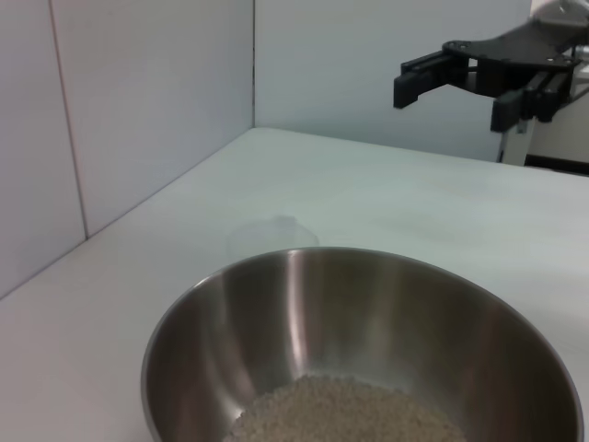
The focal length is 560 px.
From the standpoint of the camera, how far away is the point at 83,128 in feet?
1.728

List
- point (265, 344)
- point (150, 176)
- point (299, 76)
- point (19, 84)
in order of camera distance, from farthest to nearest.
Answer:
point (299, 76) > point (150, 176) > point (19, 84) > point (265, 344)

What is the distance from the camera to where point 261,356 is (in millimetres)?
384

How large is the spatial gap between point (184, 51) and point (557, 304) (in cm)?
47.7

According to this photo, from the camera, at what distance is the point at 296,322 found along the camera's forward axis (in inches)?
15.63

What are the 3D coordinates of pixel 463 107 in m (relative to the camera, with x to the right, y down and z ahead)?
(0.251, -0.167, 0.808)

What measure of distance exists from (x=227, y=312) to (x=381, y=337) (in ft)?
0.365

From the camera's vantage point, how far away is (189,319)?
334 millimetres

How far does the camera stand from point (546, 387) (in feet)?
0.986

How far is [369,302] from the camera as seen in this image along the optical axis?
0.395m

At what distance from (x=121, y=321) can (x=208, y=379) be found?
5.50 inches

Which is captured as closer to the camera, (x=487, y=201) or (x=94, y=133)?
(x=94, y=133)

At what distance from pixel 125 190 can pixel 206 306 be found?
30.2 centimetres

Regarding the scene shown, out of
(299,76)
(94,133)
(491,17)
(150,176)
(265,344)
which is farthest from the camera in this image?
(299,76)

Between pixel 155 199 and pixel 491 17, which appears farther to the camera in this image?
pixel 491 17

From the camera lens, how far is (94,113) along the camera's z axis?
53.6cm

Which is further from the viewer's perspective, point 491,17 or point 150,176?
point 491,17

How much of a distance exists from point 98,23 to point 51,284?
0.239 meters

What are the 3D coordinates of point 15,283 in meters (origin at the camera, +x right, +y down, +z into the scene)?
(-0.237, 0.052, 0.491)

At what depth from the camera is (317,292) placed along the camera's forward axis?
39.7 centimetres

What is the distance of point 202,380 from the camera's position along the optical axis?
0.343m

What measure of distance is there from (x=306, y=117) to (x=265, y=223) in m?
0.310

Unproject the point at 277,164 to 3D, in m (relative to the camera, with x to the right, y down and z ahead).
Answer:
(-0.015, -0.080, 0.756)
